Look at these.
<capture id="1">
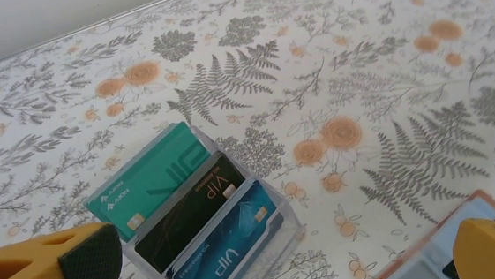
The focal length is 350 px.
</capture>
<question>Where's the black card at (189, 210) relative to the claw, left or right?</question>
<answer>Left.</answer>
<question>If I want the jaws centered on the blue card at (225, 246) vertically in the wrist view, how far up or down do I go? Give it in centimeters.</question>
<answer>Down by 12.9 cm.</answer>
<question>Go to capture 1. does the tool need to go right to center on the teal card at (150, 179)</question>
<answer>No.</answer>
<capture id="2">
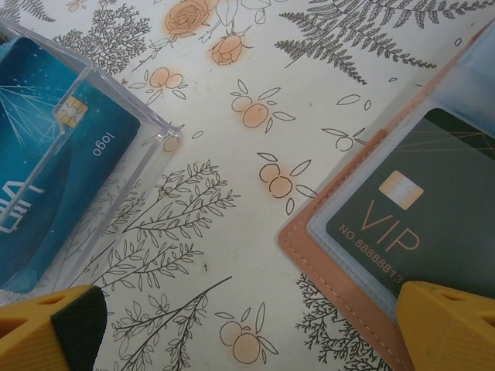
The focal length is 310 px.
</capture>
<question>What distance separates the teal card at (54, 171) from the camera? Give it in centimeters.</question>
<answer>Around 12.5 cm.</answer>
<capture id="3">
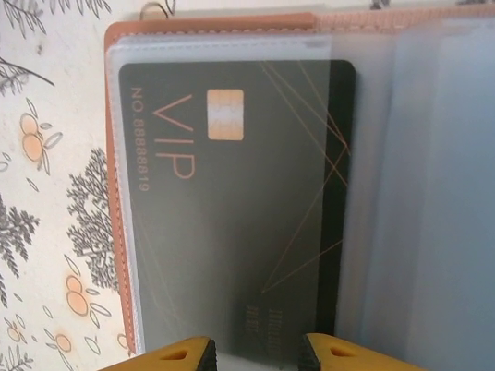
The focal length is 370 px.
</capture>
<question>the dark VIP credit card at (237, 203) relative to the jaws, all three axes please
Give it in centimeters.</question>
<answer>Left by 0.5 cm, up by 3.7 cm, forward by 1.2 cm.</answer>
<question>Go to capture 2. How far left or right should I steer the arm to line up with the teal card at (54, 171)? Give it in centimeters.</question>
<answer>Left by 8.1 cm.</answer>
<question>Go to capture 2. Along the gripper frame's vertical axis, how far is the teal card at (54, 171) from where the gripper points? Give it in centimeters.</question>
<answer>Up by 2.4 cm.</answer>
